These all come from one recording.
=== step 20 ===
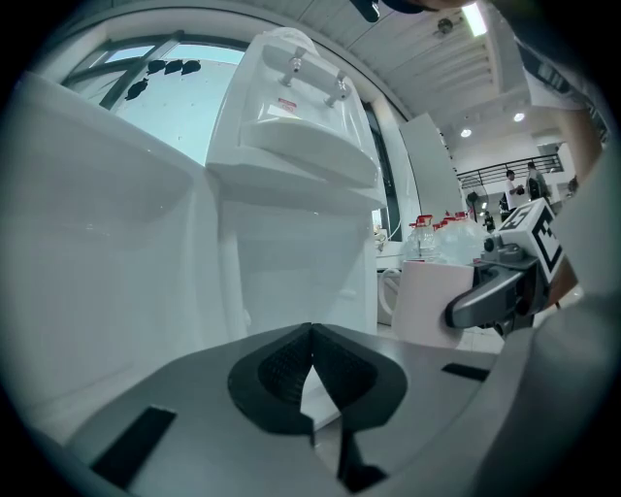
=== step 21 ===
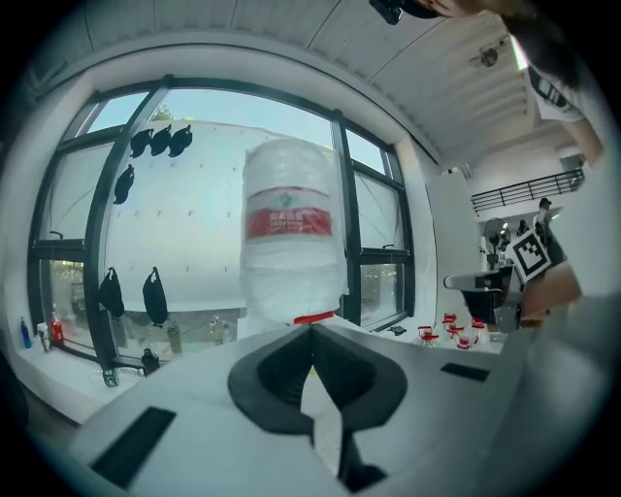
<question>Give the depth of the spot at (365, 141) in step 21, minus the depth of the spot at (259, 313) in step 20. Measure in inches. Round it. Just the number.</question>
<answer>48</answer>
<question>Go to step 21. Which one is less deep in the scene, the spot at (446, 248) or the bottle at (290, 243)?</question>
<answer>bottle at (290, 243)</answer>
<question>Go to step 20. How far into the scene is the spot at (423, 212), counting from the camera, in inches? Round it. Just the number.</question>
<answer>51</answer>
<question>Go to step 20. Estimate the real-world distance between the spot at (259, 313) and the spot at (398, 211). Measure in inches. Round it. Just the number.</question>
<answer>69</answer>
